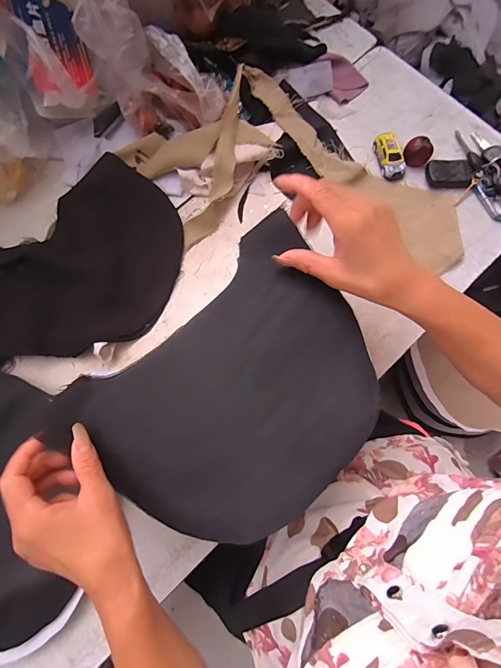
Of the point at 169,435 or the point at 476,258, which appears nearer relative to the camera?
the point at 169,435

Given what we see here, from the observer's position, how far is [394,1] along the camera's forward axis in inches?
37.49

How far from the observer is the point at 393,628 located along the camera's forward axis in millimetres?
220

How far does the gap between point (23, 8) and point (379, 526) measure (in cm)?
68.0

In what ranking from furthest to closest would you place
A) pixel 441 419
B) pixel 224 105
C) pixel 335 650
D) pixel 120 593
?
pixel 441 419
pixel 224 105
pixel 120 593
pixel 335 650

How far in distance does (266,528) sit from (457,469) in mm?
290

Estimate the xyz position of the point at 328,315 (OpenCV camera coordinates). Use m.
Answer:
(0.070, -0.017, 0.322)

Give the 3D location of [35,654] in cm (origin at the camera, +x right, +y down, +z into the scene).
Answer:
(-21.9, 32.6, 36.4)

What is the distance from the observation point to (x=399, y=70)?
1.711 ft

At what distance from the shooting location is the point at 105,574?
10.02 inches

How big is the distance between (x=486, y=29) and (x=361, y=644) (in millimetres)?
1286

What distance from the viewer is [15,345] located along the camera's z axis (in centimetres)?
42.4

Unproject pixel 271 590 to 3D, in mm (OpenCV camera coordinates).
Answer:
(24, 294, 410)

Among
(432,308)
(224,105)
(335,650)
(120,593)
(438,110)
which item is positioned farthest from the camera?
(438,110)

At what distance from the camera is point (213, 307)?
12.93 inches

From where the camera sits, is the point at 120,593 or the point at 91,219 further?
the point at 91,219

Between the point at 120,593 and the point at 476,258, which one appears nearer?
the point at 120,593

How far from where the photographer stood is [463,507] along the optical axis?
242 mm

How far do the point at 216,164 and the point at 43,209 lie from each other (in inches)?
9.47

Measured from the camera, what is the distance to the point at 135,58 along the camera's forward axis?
0.390 metres

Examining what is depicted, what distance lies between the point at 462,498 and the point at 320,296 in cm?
18.8

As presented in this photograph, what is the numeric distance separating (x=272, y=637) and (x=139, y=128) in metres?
0.635

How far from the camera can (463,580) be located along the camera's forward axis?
21.5 cm
